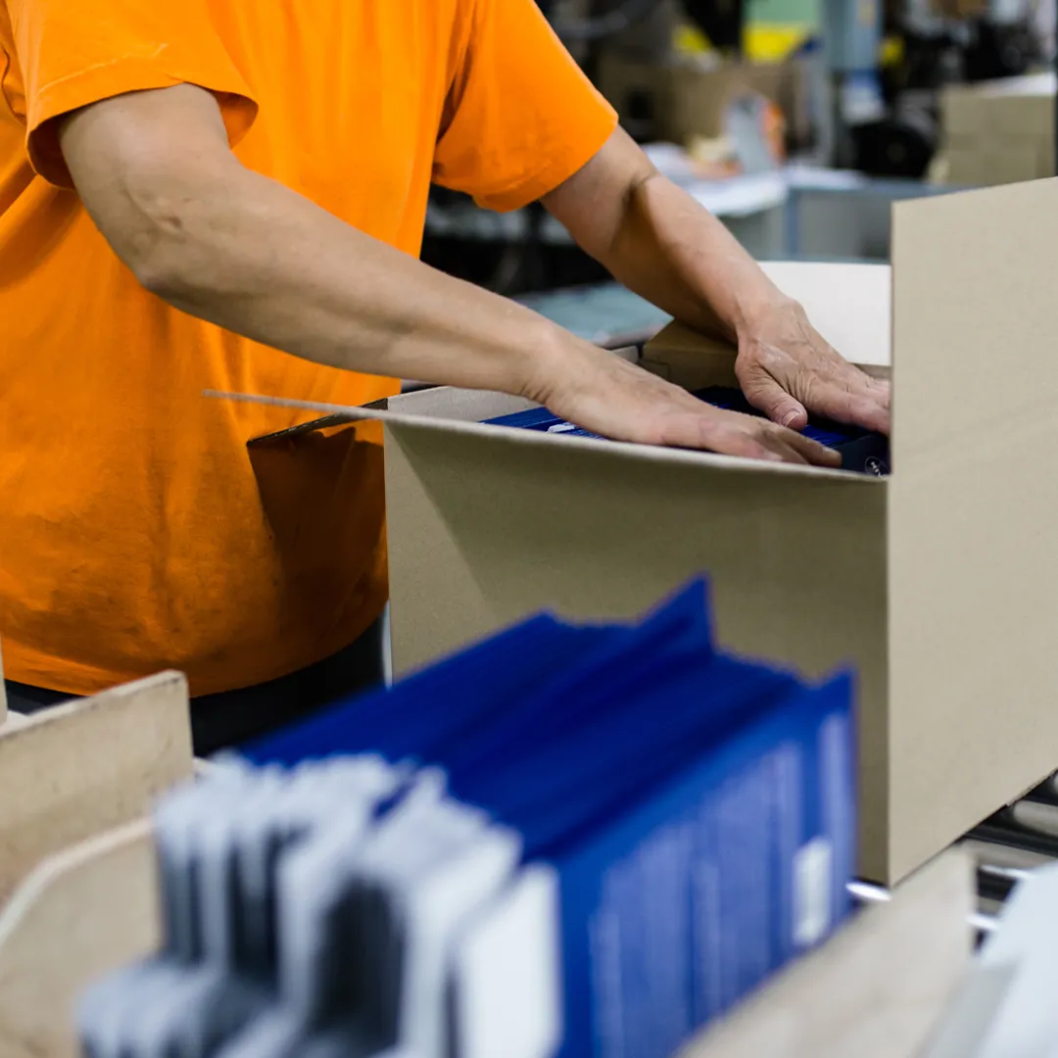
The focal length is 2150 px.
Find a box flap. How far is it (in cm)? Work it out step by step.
Position in the image: (527, 435)
Opposite edges: (204, 393), (882, 483)
Apparent size = √((882 − 204)² + (483 − 393)²) = 684 px
Actual size ≈ 36.1 cm
Depth = focal length × actual size / apparent size = 2150 × 36.1 / 684 = 113.5 cm
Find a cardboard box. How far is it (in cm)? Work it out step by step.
Position in the image: (700, 94)
Opposite edges: (599, 88), (808, 96)
Apparent size = √((808 − 599)² + (96 − 88)²) = 209 px
Actual size ≈ 39.9 cm
Depth = focal length × actual size / apparent size = 2150 × 39.9 / 209 = 410.5 cm
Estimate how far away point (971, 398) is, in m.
1.082
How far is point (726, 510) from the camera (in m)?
1.091
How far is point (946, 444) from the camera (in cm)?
106.7
